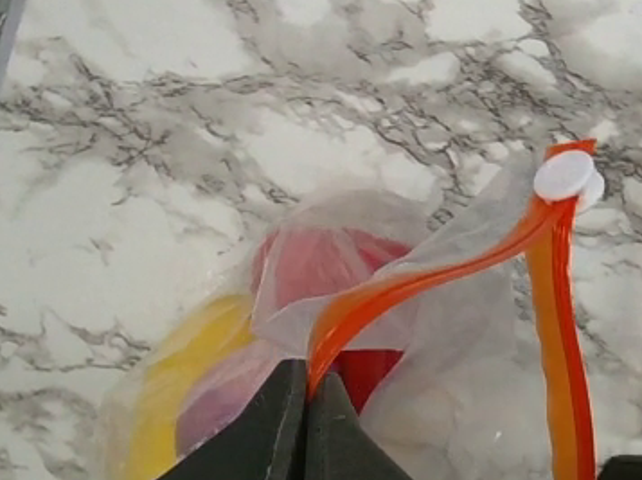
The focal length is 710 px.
**Question:** What's the depth to pixel (142, 119)? Answer in cm. Reply in plain English.
**Answer:** Seen from the camera, pixel (142, 119) lies at a depth of 41.6 cm.

**Question:** Distance of pixel (301, 132) relative to pixel (8, 135)? Answer in cm. Reply in plain English.
**Answer:** Pixel (301, 132) lies at a distance from pixel (8, 135) of about 17.4 cm.

**Question:** Can you tell how far pixel (301, 132) is from the camera? Answer in cm. Reply in plain English.
**Answer:** The estimated depth of pixel (301, 132) from the camera is 40.5 cm.

**Question:** What's the 3D distance pixel (74, 0) to pixel (98, 164)? Answer in cm. Reply in plain English.
**Answer:** A string stretched from pixel (74, 0) to pixel (98, 164) would measure 10.3 cm.

**Question:** Which is further off, pixel (630, 346) or pixel (74, 0)? Reply in plain English.
**Answer:** Of pixel (630, 346) and pixel (74, 0), the one farther from the camera is pixel (74, 0).

**Question:** How far back from the lens is pixel (382, 189)? Answer in cm. Reply in plain English.
**Answer:** From the lens, pixel (382, 189) is about 39.4 cm away.

**Question:** Camera-to-pixel (8, 135) range? Answer in cm. Reply in plain English.
**Answer:** The scene depth at pixel (8, 135) is 42.2 cm.

**Question:** camera to pixel (98, 164) distance pls
Answer in cm. Reply in plain English.
**Answer:** The distance from the camera to pixel (98, 164) is 41.3 cm.

